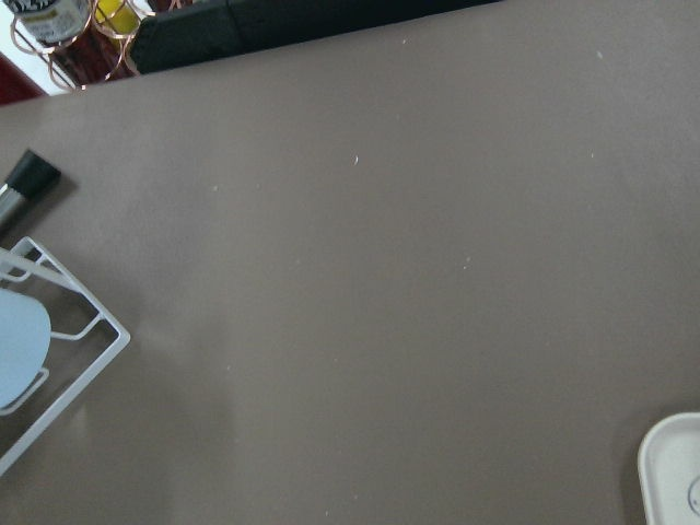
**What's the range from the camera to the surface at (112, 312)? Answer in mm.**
Estimated at 399 millimeters.

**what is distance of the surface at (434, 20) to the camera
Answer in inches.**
17.7 inches.

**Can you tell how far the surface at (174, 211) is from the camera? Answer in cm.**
42.0 centimeters or so.

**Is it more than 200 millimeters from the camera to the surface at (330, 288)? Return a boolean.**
True

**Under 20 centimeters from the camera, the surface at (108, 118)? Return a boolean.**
False

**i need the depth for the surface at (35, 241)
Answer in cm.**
I'd say 42.9 centimeters.

